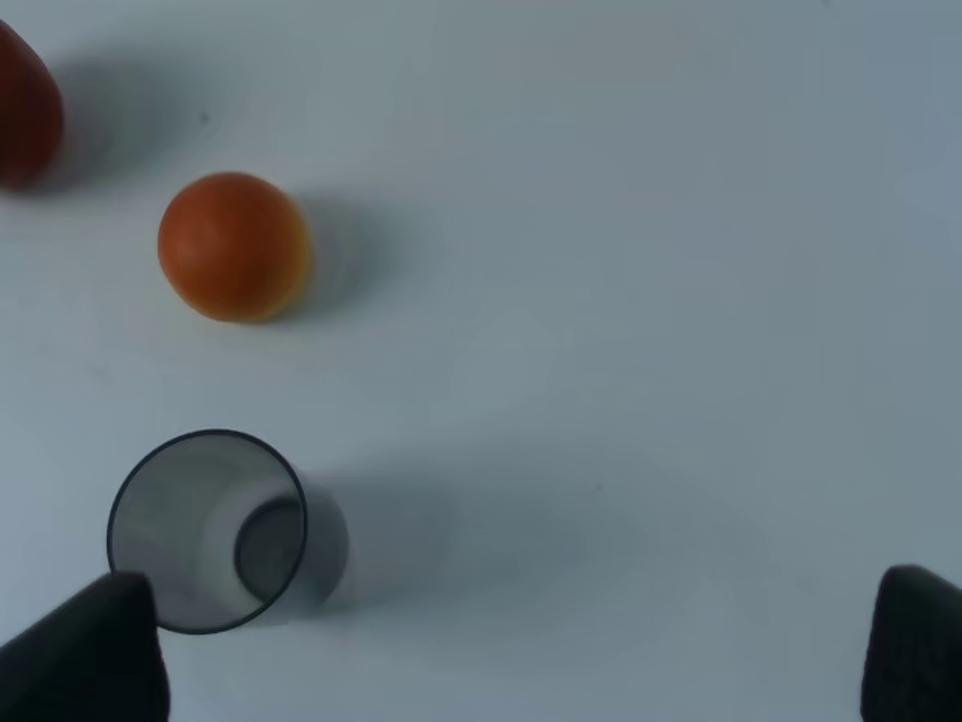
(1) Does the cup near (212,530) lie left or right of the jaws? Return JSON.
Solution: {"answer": "left"}
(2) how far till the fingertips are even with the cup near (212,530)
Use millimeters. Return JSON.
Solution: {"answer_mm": 229}
